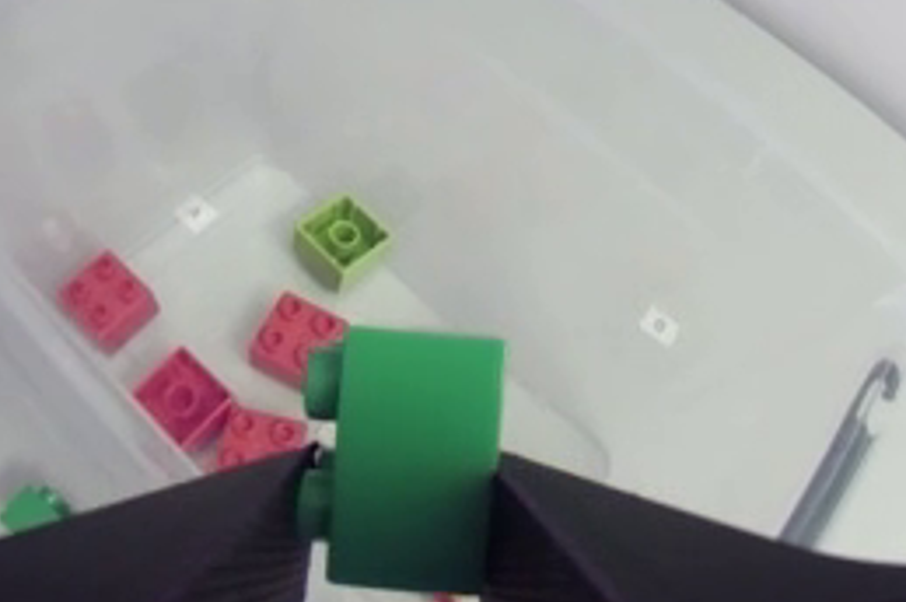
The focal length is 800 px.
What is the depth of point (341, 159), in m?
0.350
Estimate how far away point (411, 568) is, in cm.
9.2
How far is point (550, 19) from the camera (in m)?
0.235
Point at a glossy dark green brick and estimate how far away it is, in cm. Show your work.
Pixel: (414, 460)
Edges: (389, 588), (407, 330)
Span in pixels = √((407 - 389)² + (588 - 330)²) = 259 px
Real span ≈ 3.2 cm
Distance from the camera = focal length · real span / span in pixels = 800 · 3.2 / 259 = 9.9 cm
